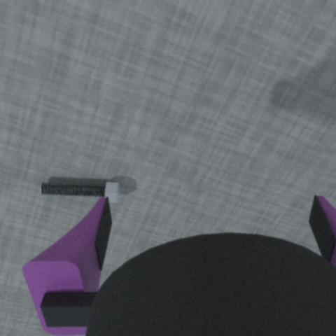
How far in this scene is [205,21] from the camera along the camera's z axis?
0.654 feet

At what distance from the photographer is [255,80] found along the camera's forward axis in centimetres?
21.6

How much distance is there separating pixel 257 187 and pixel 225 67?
0.085 metres

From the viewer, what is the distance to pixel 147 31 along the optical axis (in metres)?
0.202

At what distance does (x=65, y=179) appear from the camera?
251mm

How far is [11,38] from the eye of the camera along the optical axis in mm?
204

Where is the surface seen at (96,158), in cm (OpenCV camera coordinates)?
(-4.3, -0.6, 24.3)

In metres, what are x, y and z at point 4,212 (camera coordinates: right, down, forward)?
(-0.106, 0.029, 0.264)

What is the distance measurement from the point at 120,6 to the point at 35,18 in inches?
1.67

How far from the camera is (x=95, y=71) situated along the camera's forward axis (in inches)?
8.39

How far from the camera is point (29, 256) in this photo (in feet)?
0.940

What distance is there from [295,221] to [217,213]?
0.056m

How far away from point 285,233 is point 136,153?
0.405ft

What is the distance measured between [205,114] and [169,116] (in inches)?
0.81

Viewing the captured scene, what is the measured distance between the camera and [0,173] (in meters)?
0.248

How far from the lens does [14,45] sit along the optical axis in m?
0.205

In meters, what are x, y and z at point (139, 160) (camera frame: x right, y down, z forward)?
(-0.018, -0.005, 0.244)
